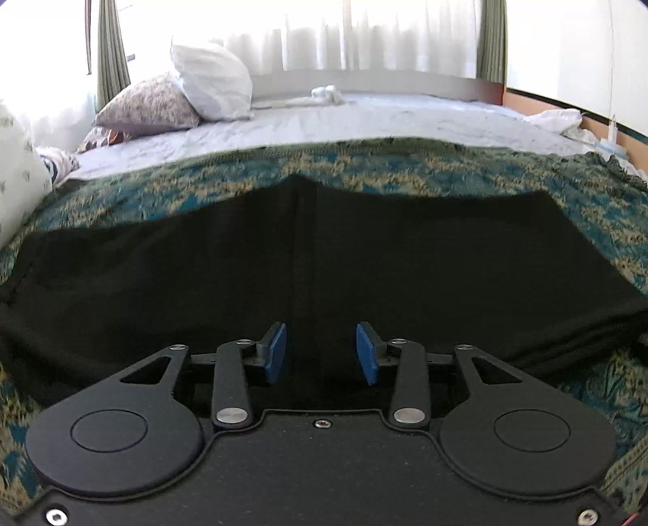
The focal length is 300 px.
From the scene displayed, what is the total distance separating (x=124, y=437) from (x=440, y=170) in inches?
18.65

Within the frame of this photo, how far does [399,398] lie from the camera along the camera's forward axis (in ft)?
0.22

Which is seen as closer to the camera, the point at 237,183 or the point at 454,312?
the point at 454,312

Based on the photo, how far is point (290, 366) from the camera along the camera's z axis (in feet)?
0.52

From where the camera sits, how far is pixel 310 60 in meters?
1.35

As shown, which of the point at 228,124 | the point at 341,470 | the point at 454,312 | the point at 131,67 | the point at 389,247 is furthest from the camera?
the point at 131,67

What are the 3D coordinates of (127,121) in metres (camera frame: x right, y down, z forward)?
(-0.684, -0.471, 0.825)

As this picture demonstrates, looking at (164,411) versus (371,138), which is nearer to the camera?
(164,411)

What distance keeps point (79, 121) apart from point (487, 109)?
2037 millimetres

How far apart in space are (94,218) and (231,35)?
1.42m

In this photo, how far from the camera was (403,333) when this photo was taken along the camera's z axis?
0.578ft

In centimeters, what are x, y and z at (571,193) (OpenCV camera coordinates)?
(42.0, -10.4, 37.5)

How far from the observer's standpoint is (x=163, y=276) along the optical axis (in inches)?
8.52

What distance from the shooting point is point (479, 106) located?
122.4cm

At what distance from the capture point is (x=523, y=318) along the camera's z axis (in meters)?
0.18

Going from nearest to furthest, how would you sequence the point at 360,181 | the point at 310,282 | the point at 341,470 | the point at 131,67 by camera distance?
the point at 341,470 < the point at 310,282 < the point at 360,181 < the point at 131,67

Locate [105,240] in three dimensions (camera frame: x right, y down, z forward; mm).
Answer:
(-229, -15, 261)

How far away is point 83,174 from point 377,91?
4.707 feet

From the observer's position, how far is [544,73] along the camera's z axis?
0.95m

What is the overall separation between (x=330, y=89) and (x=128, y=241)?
3.542 ft

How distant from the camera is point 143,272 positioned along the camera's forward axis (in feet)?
0.71

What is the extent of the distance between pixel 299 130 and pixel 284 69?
0.95 meters
